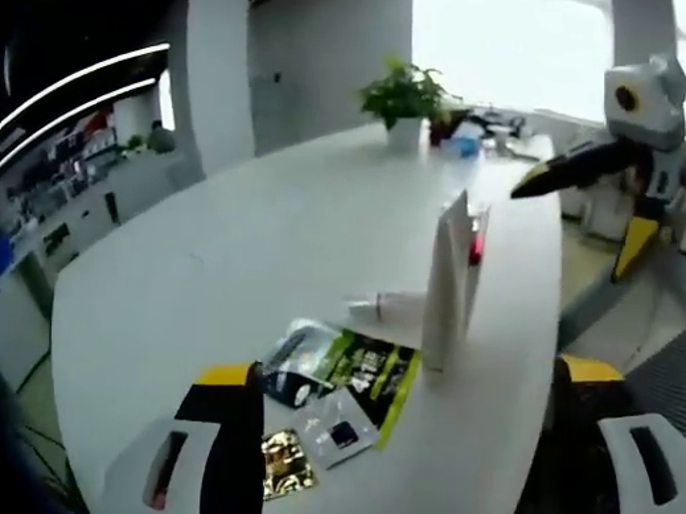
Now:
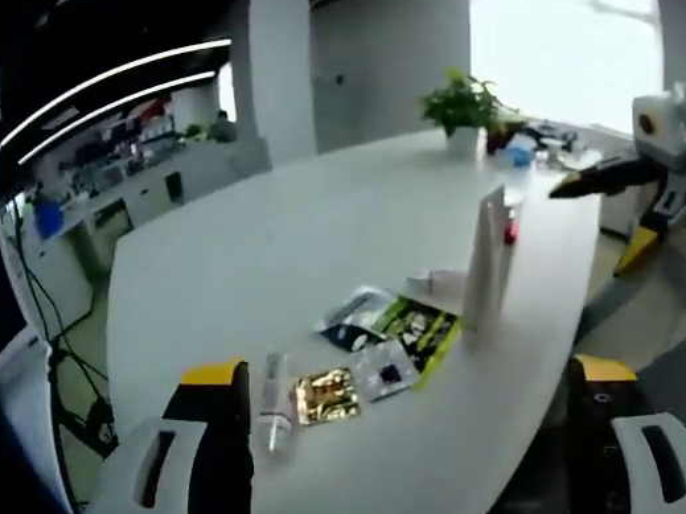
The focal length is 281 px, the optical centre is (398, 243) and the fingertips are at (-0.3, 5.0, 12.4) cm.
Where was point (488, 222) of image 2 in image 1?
[449, 239]
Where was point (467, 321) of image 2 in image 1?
[429, 361]
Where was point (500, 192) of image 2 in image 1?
[463, 200]
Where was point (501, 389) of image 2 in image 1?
[479, 435]
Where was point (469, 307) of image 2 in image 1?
[431, 344]
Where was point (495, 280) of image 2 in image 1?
[460, 311]
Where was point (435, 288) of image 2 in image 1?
[384, 316]
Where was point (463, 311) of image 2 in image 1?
[422, 347]
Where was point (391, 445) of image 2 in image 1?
out of view
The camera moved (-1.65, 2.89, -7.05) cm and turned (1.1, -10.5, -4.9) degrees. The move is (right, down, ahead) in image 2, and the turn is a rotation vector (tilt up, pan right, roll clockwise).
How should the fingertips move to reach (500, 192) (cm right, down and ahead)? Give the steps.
Same point in image 1: (463, 200)
Lens distortion: too large to triangulate
Depth ≈ 23.9 cm
Right of the camera ≈ 9.2 cm
Down from the camera ≈ -4.6 cm
From the fingertips = (right, down, depth) - fingertips = (9.2, -4.6, 23.9) - (-0.3, 5.0, 12.4) = (9.5, -9.6, 11.5) cm
Is that point where the fingertips would close? no
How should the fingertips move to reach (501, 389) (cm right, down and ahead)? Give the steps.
Same point in image 1: (479, 435)
Lens distortion: too large to triangulate
Depth ≈ 25.3 cm
Right of the camera ≈ 10.8 cm
Down from the camera ≈ 15.3 cm
From the fingertips = (right, down, depth) - fingertips = (10.8, 15.3, 25.3) - (-0.3, 5.0, 12.4) = (11.1, 10.3, 12.9) cm
Is that point where the fingertips would close? no
